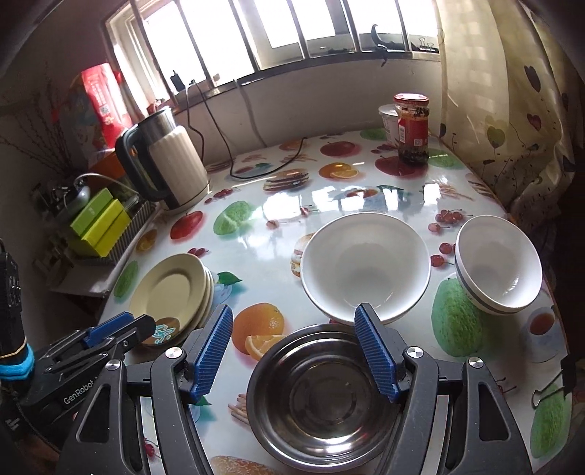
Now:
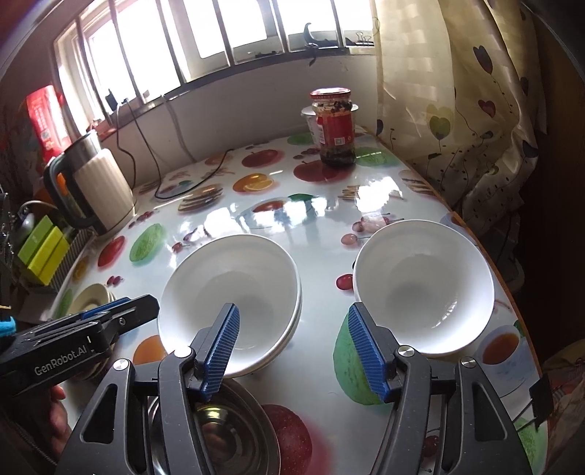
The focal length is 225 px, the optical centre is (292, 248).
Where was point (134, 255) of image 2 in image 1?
[220, 229]
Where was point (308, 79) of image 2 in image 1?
[378, 79]
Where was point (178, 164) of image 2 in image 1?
[248, 147]
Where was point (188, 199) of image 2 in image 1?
[272, 180]
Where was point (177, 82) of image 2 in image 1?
[251, 69]
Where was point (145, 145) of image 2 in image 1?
[214, 126]
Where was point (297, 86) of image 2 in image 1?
[368, 84]
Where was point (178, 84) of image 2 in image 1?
[252, 71]
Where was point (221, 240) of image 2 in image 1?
[354, 216]
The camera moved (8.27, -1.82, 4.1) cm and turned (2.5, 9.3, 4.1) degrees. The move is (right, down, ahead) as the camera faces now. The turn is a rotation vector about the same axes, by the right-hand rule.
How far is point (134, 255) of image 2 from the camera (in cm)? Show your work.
Match in image 1: (220, 229)
Lens distortion: too large to triangulate
Depth by eye ≈ 32.4 cm
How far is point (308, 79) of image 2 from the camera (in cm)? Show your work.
Match in image 1: (378, 79)
Lens distortion: too large to triangulate
Depth by eye ≈ 44.9 cm
